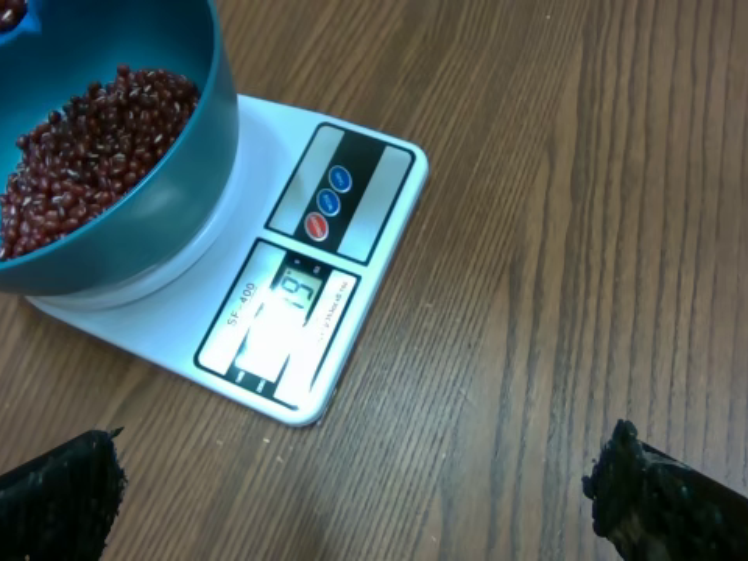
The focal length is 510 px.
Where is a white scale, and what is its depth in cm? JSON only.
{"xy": [243, 314], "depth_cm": 23.6}
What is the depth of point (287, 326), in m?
0.232
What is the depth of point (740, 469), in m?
0.196
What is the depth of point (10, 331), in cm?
27.8
